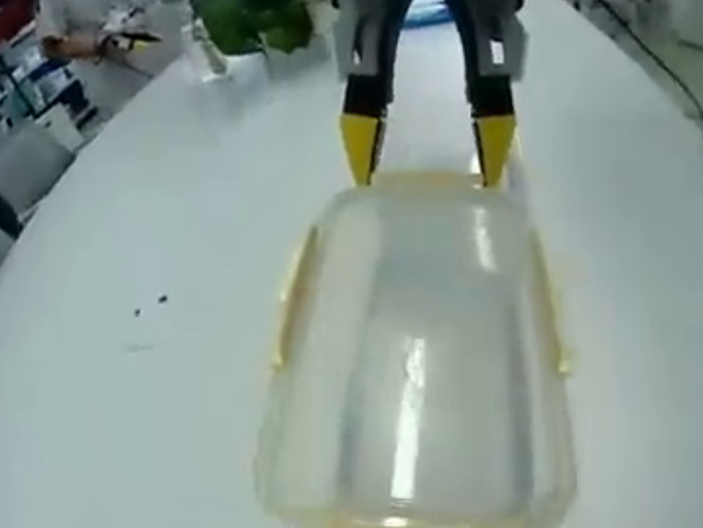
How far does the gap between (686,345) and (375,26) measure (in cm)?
28.5

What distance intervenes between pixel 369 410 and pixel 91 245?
50.9 cm

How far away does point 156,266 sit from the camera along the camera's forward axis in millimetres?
422

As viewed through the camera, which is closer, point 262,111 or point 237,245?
point 237,245

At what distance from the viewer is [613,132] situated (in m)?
0.387

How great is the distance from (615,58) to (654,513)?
670mm

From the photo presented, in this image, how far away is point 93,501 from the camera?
25.7 centimetres

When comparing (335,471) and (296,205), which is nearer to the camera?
(335,471)

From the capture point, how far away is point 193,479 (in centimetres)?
25.0

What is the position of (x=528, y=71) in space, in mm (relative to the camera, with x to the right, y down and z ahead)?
(239, -289, 519)

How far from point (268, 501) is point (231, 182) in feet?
1.235

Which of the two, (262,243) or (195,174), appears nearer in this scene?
(262,243)

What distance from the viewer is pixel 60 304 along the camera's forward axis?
1.490ft

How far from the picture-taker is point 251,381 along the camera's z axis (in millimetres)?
292

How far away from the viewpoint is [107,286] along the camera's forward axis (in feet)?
1.426

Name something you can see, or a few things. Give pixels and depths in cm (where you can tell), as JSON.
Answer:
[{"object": "white tabletop", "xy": [117, 426], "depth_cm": 29.9}, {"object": "clear container", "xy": [418, 365]}]

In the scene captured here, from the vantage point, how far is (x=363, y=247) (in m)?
0.276

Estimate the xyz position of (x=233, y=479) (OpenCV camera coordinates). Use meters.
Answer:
(-0.083, 0.138, 0.243)
